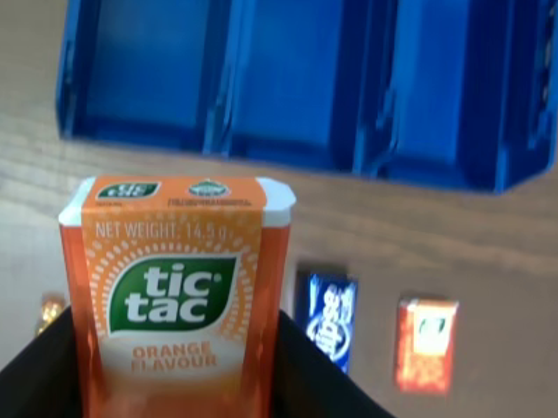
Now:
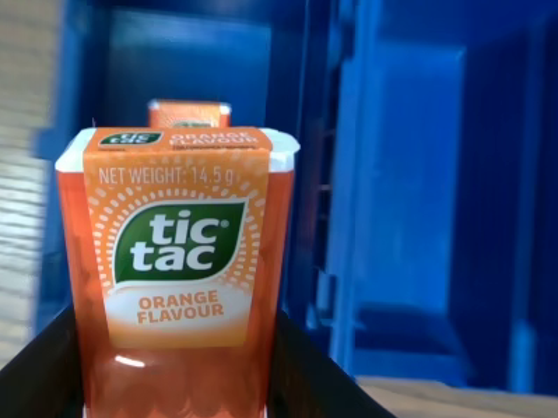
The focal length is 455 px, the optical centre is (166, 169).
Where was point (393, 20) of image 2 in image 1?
out of view
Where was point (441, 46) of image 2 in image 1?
out of view
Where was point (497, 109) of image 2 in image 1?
[358, 0]
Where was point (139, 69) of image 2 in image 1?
out of view
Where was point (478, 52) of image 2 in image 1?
out of view
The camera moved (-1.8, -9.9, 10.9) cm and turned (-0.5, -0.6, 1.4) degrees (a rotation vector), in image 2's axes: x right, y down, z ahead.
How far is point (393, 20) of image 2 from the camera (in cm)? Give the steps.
In image 1: out of view, so can't triangulate
Estimated depth ≈ 21.0 cm
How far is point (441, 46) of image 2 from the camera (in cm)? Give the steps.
In image 1: out of view, so can't triangulate
Estimated depth ≈ 23.6 cm
